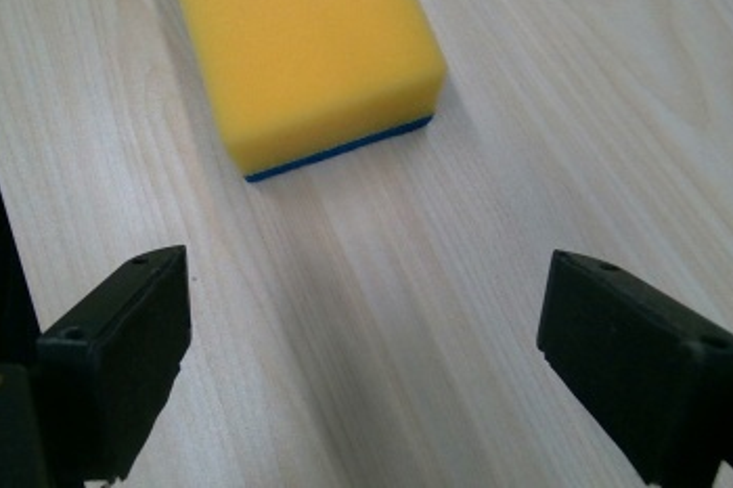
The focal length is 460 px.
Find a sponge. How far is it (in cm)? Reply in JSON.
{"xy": [317, 70], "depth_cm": 13.3}
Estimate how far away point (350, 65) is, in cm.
13.2
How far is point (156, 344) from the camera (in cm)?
8.1
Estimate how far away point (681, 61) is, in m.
0.161
